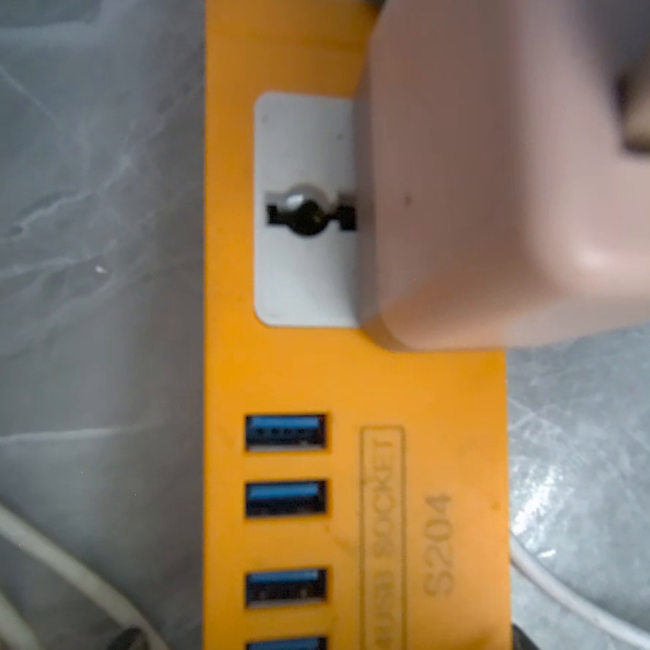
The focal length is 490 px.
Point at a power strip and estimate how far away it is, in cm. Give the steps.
Position in the image: (356, 560)
Edge pixels: (206, 354), (502, 354)
Size in the image = 502 - 206 = 296 px
Physical size ≈ 4.9 cm
Depth = focal length · physical size / size in the image = 490 · 4.9 / 296 = 8.1 cm
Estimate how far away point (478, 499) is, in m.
0.083
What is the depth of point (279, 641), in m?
0.077
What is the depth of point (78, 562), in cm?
9.8
